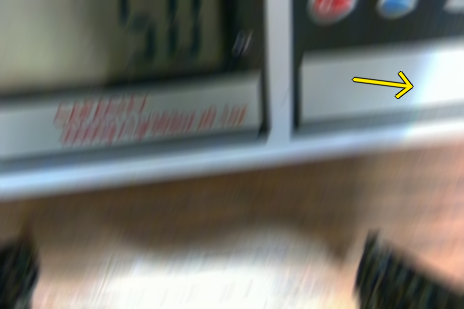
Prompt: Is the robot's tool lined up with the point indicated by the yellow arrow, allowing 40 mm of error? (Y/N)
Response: N.

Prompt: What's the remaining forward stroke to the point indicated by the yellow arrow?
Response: 7 mm.

